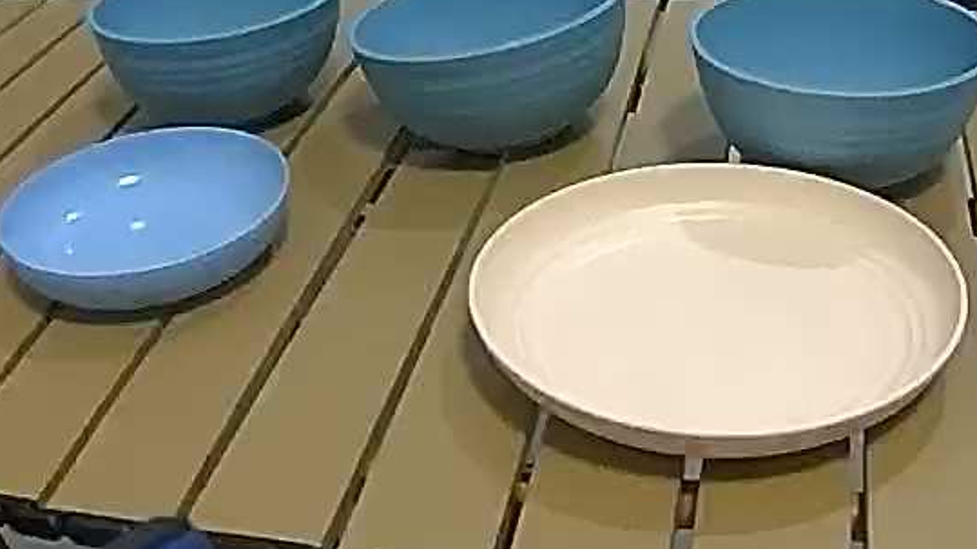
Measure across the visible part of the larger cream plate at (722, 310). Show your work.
True size ≈ 19.4 cm
Edges: (470, 311), (965, 311)
Size in pixels = 965 - 470 = 495 px
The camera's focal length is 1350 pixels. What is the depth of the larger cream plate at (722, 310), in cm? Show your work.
Depth = focal length · true size / size in pixels = 1350 · 19.4 / 495 = 52.9 cm
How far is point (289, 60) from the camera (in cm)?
68.7
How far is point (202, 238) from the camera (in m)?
0.609
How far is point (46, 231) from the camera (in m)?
0.597
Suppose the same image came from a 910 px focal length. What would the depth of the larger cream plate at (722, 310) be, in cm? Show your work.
Depth = focal length · true size / size in pixels = 910 · 19.4 / 495 = 35.7 cm
